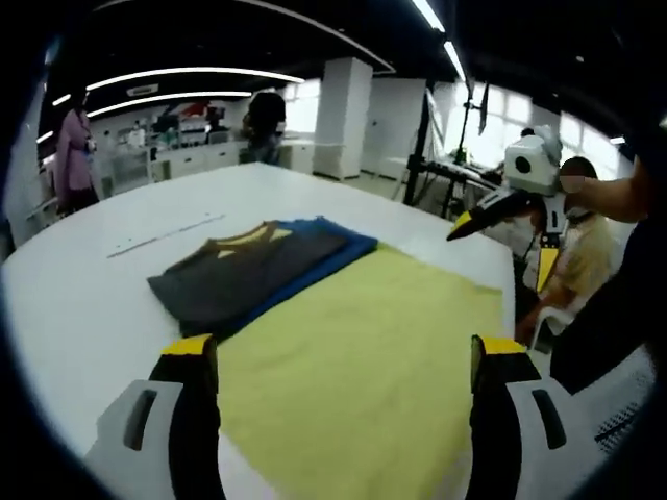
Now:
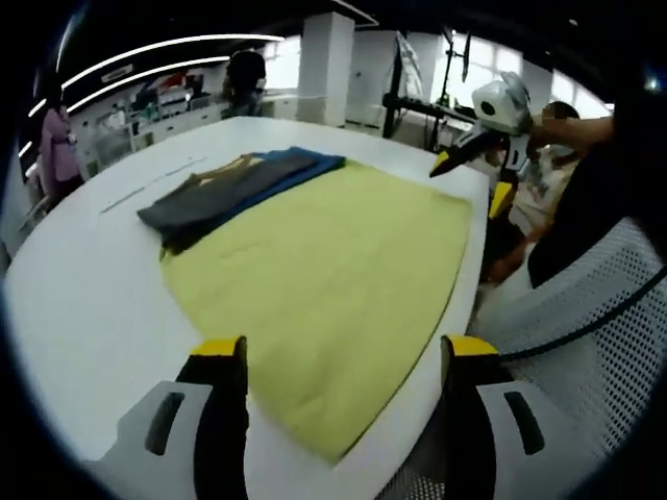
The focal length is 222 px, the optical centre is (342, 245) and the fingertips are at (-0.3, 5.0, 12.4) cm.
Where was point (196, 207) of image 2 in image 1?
[216, 298]
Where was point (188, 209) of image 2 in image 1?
[207, 300]
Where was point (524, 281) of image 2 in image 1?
[547, 367]
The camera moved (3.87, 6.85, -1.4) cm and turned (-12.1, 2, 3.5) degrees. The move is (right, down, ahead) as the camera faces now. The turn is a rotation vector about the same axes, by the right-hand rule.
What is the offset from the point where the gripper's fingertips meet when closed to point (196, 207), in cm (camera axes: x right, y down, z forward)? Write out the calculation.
Match in image 1: (216, 298)
Lens distortion: too large to triangulate
Estimated depth ≈ 24.2 cm
Right of the camera ≈ -19.2 cm
Down from the camera ≈ -4.9 cm
Offset = (right, down, depth) − fingertips = (-19.2, -4.9, 24.2) − (-0.3, 5.0, 12.4) = (-18.9, -9.9, 11.8) cm
Between the fingers? no
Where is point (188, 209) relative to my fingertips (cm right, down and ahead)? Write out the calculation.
Match in image 1: (207, 300)
Lens distortion: too large to triangulate
Estimated depth ≈ 23.7 cm
Right of the camera ≈ -20.3 cm
Down from the camera ≈ -4.6 cm
Offset = (right, down, depth) − fingertips = (-20.3, -4.6, 23.7) − (-0.3, 5.0, 12.4) = (-20.0, -9.6, 11.3) cm
Between the fingers? no
